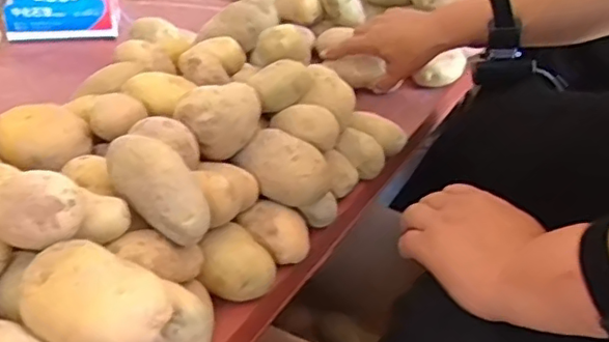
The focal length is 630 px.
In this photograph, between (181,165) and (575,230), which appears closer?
(575,230)

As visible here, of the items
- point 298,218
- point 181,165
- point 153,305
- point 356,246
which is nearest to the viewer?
point 153,305

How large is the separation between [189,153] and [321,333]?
559mm

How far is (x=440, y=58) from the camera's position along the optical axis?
0.848m

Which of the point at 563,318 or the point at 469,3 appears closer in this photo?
the point at 563,318

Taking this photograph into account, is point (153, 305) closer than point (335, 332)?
Yes

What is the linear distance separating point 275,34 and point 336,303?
0.521m

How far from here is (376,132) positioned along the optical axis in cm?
68.9

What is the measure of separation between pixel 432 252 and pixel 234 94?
21.2cm

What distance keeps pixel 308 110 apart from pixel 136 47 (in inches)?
8.32

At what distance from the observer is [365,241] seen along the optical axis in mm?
945

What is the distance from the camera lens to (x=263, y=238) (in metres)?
0.542

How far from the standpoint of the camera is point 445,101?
2.912ft

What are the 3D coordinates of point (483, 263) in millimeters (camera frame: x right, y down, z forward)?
(120, 62, 426)

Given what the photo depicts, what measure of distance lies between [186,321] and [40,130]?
8.19 inches

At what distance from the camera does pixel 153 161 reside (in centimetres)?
43.8

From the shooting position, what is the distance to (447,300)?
0.461 metres

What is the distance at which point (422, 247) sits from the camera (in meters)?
0.475

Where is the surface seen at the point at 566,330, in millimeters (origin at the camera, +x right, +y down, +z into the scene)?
(161, 97, 392)

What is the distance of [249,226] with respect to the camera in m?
0.546

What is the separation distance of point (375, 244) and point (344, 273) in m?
0.079

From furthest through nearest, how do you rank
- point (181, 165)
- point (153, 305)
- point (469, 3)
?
point (469, 3) → point (181, 165) → point (153, 305)

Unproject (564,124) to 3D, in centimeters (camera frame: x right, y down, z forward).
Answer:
(28.8, -5.1, 70.6)
